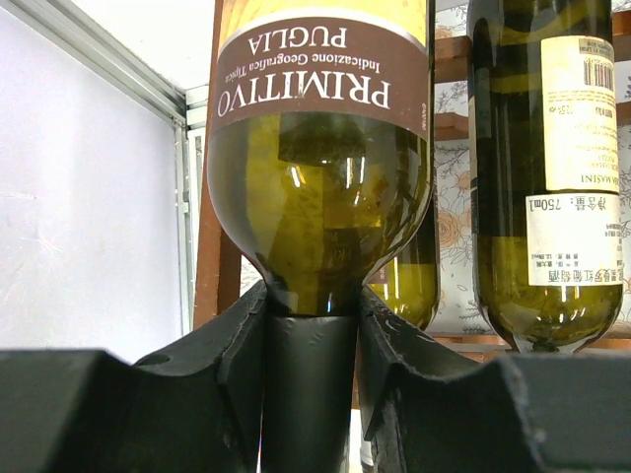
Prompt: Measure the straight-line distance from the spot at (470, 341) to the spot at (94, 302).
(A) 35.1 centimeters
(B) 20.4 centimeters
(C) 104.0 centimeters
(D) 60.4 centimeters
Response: A

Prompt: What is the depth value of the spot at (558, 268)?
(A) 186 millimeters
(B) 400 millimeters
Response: A

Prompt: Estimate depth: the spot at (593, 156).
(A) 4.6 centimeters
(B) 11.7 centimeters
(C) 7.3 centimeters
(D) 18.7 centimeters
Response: D

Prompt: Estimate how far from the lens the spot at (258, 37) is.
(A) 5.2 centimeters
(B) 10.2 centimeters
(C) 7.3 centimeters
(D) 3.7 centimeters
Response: B

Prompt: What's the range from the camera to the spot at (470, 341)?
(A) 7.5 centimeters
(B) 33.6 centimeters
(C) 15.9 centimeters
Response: B

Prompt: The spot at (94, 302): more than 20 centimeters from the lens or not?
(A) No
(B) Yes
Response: B

